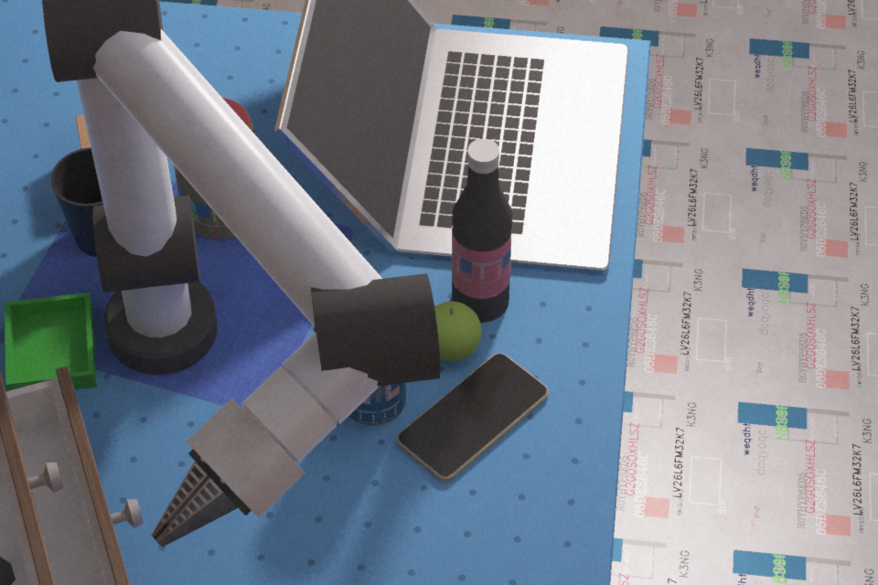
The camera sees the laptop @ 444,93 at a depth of 8 feet.
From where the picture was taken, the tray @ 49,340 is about 7 feet away.
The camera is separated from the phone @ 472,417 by 7 feet.
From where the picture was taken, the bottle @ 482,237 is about 7 feet away.
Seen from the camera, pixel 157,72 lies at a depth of 5 feet.
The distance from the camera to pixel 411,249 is 7 feet.
